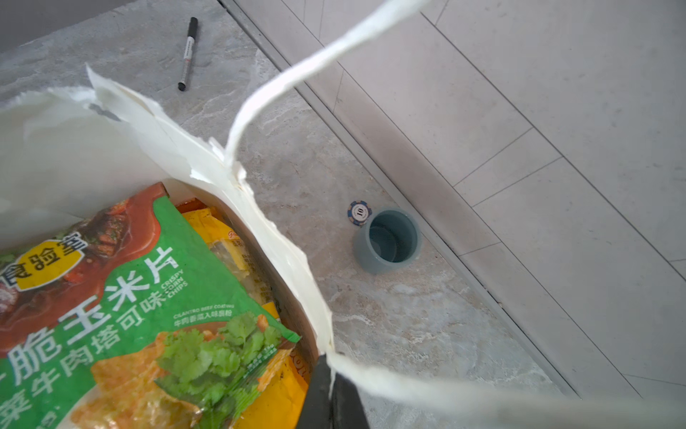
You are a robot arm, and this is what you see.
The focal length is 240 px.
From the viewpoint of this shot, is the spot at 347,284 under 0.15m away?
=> Nope
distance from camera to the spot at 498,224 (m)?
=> Depth: 0.326m.
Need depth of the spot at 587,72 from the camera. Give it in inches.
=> Roughly 7.3in.
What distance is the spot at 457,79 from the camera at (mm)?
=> Around 260mm.
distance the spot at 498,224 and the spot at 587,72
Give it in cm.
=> About 17.8cm.
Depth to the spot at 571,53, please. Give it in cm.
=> 18.7cm.
